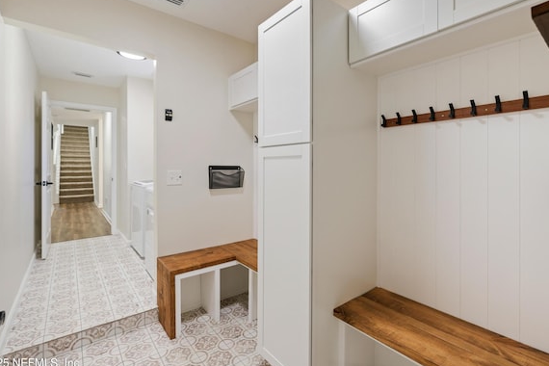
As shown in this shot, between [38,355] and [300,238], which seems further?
[38,355]

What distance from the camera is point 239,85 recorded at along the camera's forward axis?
2.52m

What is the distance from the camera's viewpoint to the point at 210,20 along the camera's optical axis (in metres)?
2.39

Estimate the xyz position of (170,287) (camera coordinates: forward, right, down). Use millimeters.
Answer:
(2075, -766, 773)

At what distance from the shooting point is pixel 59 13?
74.0 inches

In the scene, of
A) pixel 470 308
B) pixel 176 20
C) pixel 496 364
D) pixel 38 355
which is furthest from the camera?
pixel 176 20

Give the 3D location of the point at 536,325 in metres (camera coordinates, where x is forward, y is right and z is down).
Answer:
(1.17, 1.14, 0.62)

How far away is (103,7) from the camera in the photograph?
6.66 feet

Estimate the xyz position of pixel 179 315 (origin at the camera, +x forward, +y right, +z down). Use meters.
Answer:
(2.16, -0.73, 1.02)

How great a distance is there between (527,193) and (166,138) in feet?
7.82

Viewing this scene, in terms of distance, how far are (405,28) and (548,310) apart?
139 cm

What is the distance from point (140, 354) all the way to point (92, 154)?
381 inches

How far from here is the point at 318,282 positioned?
56.0 inches

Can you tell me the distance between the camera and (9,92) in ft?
7.15

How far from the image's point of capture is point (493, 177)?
4.17ft

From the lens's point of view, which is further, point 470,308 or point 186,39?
point 186,39

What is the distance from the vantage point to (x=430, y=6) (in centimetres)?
117

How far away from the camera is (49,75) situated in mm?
3976

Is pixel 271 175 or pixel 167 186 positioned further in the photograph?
pixel 167 186

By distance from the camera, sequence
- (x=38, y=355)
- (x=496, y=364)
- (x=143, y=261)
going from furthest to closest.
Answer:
(x=143, y=261) > (x=38, y=355) > (x=496, y=364)

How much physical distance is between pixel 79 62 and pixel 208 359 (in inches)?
145

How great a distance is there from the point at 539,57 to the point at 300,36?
106cm

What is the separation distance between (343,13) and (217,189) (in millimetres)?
1802
